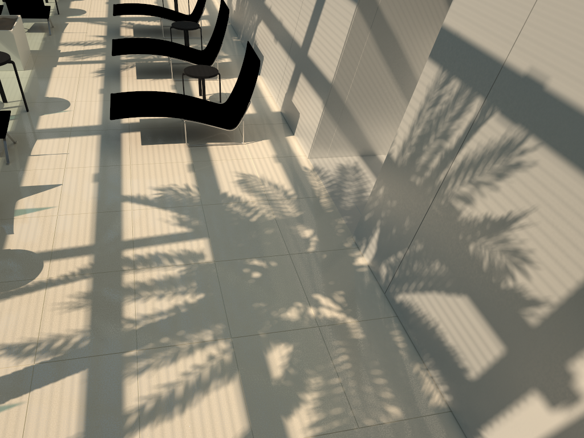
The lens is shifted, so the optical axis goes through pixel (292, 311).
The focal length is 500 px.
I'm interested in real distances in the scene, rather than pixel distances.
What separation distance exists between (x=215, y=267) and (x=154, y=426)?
199cm

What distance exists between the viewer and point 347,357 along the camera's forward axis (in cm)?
441

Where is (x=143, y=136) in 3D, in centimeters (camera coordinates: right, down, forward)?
(-219, -258, 732)

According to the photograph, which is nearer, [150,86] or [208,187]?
[208,187]

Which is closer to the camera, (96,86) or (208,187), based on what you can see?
(208,187)

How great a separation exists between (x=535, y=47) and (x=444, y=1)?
11.1 ft

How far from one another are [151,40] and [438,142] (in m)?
7.12

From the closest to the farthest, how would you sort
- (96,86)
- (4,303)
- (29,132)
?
(4,303) < (29,132) < (96,86)

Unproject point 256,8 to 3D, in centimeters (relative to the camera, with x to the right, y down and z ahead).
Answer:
(-71, -607, 997)

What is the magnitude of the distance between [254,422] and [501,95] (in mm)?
3082

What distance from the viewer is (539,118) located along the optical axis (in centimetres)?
335

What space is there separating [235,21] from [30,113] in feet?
19.8

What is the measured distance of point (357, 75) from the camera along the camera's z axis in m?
6.49

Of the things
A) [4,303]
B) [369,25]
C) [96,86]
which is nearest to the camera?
[4,303]

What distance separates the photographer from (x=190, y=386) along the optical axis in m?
4.06

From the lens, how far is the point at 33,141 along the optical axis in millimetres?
6961

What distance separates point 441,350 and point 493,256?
3.02 ft

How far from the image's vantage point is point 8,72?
8.79 meters

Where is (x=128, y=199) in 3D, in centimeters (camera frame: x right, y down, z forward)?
(-199, -136, 604)

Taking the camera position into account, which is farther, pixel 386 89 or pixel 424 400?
pixel 386 89

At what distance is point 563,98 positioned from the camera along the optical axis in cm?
319

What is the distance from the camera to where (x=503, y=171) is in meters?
3.64

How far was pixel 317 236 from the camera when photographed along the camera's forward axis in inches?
226
